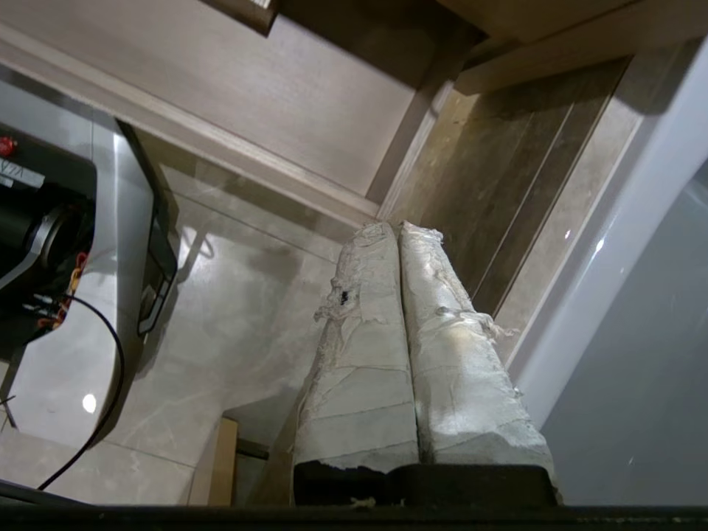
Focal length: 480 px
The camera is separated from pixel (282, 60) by 665 mm.
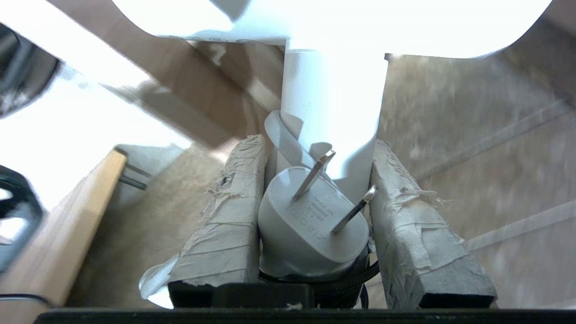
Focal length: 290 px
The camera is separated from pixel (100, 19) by 170 mm.
